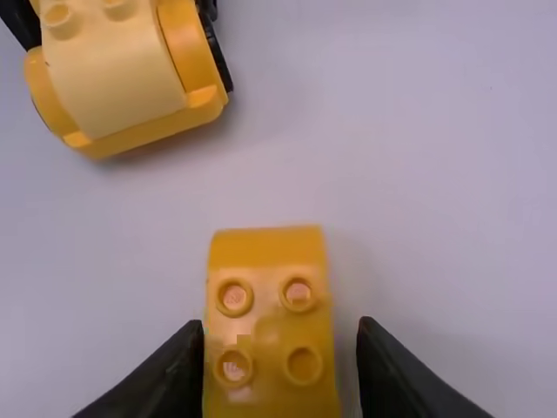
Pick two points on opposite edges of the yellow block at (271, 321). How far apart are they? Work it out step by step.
True span ≈ 3.1 cm
Opposite edges: (204, 321), (332, 321)
Span in the image = 332 − 204 = 128 px
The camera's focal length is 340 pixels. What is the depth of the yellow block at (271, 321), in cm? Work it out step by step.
Depth = focal length × true span ÷ span in the image = 340 × 3.1 ÷ 128 = 8.2 cm
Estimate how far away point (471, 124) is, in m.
0.12
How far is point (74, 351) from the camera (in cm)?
10.5
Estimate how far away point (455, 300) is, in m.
0.10
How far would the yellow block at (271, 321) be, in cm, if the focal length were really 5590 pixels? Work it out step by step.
Depth = focal length × true span ÷ span in the image = 5590 × 3.1 ÷ 128 = 135.4 cm
